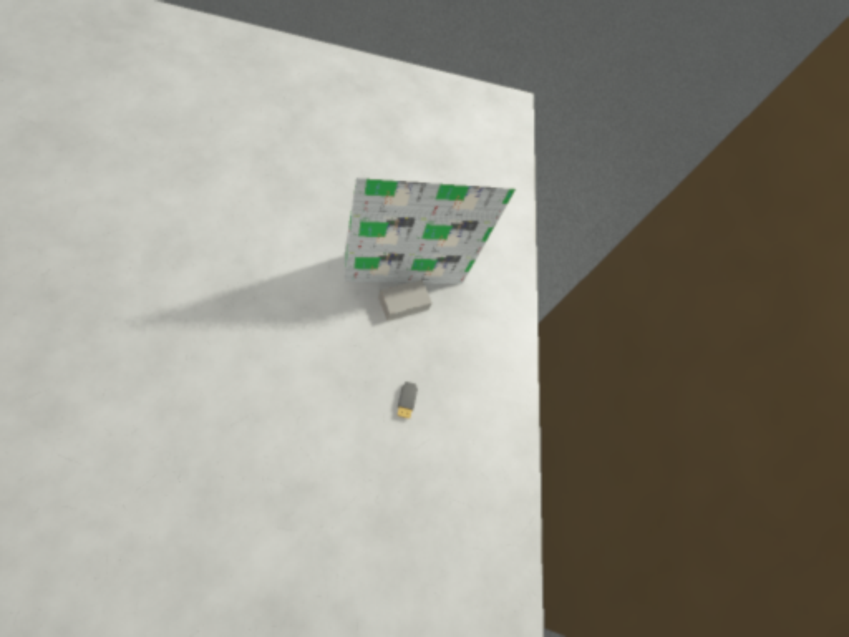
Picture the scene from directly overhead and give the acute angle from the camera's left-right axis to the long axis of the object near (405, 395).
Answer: 79 deg.
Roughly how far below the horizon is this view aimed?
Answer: 63 deg.
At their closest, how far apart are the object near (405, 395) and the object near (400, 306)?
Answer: 74 millimeters.
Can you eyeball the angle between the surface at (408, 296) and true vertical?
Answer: 90 deg.
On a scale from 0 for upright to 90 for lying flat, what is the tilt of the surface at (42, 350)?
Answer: 90 deg.
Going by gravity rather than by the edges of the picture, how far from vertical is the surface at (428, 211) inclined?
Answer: 0 deg.
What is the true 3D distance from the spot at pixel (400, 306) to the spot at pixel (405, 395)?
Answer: 99 millimeters.
